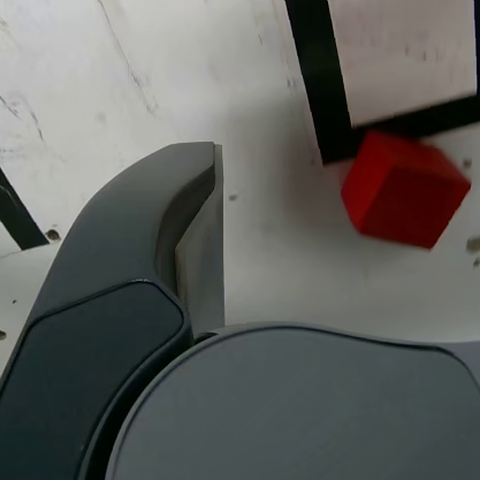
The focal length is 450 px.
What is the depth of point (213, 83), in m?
0.22
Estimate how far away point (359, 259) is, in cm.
27.1
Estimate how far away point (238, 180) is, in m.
0.24
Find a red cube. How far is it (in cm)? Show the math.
Pixel: (405, 191)
Endpoints: (351, 169), (452, 215)
Size in the image = sqrt((452 - 351)^2 + (215 - 169)^2) = 111 px
Physical size: about 5.2 cm
Depth = focal length * physical size / size in the image = 450 * 5.2 / 111 = 21.1 cm
